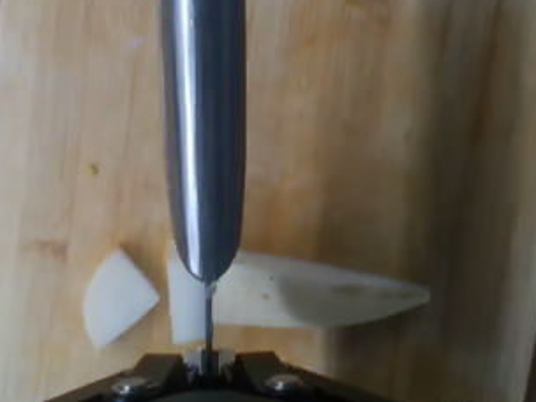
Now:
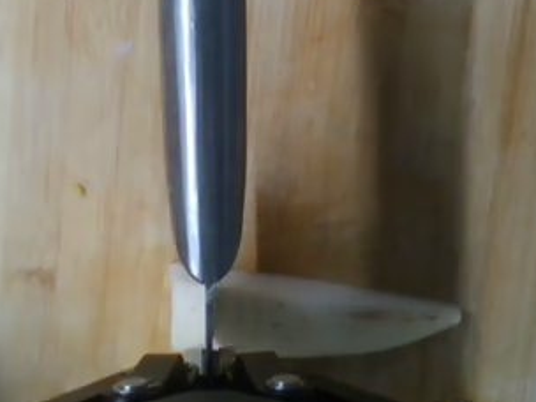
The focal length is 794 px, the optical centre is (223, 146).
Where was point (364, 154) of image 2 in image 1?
[349, 145]
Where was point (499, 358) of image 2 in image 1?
[465, 334]
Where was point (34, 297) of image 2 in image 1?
[46, 265]
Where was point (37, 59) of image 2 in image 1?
[58, 50]
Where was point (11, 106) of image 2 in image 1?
[33, 92]
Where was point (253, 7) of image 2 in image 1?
[253, 10]
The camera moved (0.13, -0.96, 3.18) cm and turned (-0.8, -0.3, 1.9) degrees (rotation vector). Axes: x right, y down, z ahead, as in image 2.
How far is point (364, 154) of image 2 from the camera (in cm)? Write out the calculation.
Same point in image 1: (349, 145)
Lens distortion: small
With the camera's turn undone = (349, 145) rotated by (0.8, 0.3, -1.9) degrees = (353, 130)
Disparity in y = 130 − 154 = -24 px
Pixels from centre = 130 − 146 = -16 px
Depth = (focal length × move down − pixels from centre × move ahead) ÷ disparity = (794 × (-0.96) − (-16) × 3.18) ÷ (-24) = (-762.24 − (-50.88)) ÷ (-24) = -711.36 ÷ (-24) = 29.6 cm
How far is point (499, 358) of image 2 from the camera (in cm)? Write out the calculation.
Same point in image 1: (465, 334)
Lens distortion: small
With the camera's turn undone = (465, 334) rotated by (0.8, 0.3, -1.9) degrees = (475, 314)
Disparity in y = 314 − 358 = -44 px
Pixels from centre = 314 − 146 = 168 px
Depth = (focal length × move down − pixels from centre × move ahead) ÷ disparity = (794 × (-0.96) − 168 × 3.18) ÷ (-44) = (-762.24 − 534.24) ÷ (-44) = -1296.48 ÷ (-44) = 29.5 cm
